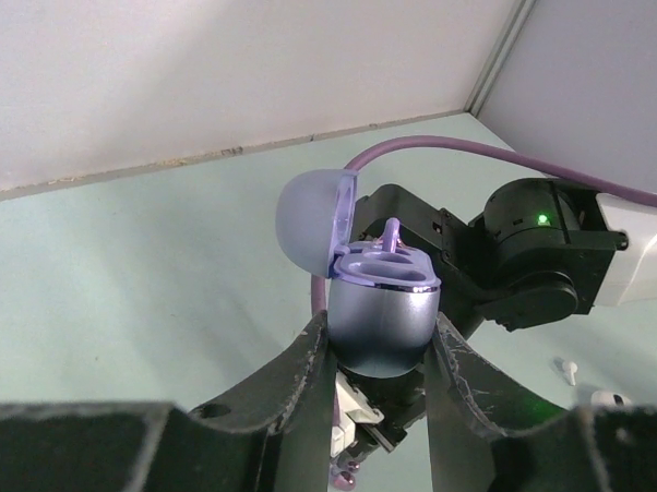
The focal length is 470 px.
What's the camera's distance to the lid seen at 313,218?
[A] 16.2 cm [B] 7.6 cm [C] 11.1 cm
C
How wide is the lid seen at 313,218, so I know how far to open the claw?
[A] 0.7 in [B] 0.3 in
A
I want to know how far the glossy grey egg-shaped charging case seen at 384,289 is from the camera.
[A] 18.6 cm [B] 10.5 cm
B
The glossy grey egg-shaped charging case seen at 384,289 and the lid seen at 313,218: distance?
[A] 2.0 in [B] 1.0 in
B
